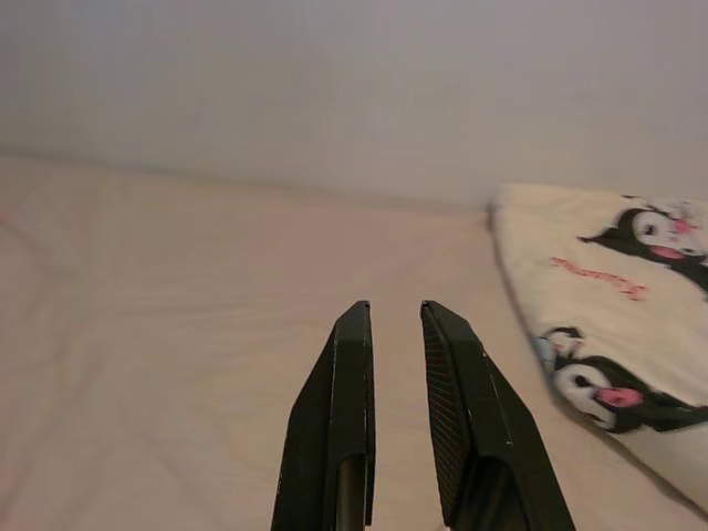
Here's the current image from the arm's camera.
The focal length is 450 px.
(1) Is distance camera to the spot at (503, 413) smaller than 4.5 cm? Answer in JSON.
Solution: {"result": false}
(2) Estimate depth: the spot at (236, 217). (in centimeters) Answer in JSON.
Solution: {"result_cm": 80.6}
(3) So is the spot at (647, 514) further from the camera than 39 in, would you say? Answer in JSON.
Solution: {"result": false}
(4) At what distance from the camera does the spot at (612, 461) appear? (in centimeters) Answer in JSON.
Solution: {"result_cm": 48.7}
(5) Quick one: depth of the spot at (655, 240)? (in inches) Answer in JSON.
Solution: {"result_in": 30.3}
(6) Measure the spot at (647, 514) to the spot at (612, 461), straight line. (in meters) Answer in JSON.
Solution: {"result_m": 0.055}
